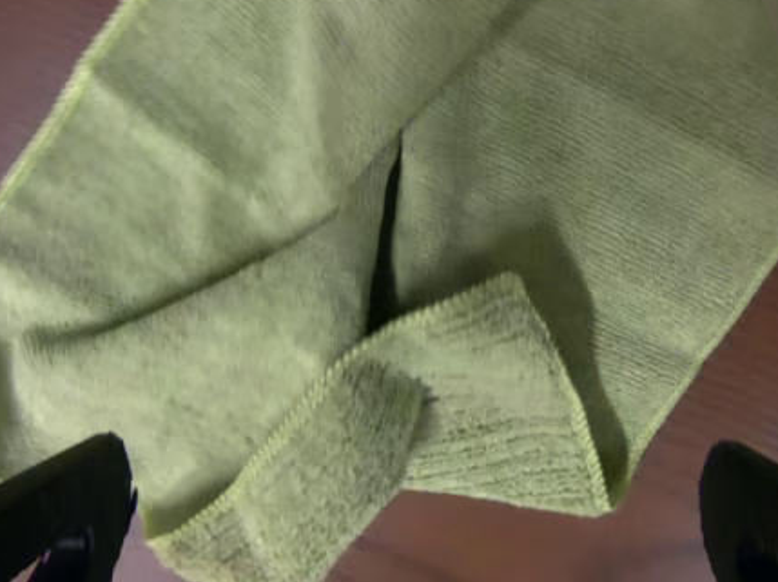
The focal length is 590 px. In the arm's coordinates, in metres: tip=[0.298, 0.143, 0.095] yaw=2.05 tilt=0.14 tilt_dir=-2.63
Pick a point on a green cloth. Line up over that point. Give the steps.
Green cloth: at (624, 97)
Where the gripper would land: (411, 280)
Error right in the image ≈ 0.064 m
Error up in the image ≈ 0.059 m
Image right, in the arm's axes = (cos(yaw), sin(yaw)) = (cos(2.05), sin(2.05)) = (-0.461, 0.887)
Image up, in the arm's axes = (-sin(yaw), cos(yaw)) = (-0.887, -0.461)
Move = error right × image right + error up × image up = 0.064 × (-0.461, 0.887) + 0.059 × (-0.887, -0.461) = (-0.082, 0.030) m
Goal = tip + move = (0.298, 0.143) + (-0.082, 0.030) = (0.216, 0.173) m
Length of the move = √((-0.082)² + 0.030²) = 0.087 m
Lined up before moving (within 0.02 m)? 0.087 ≥ 0.02, so no
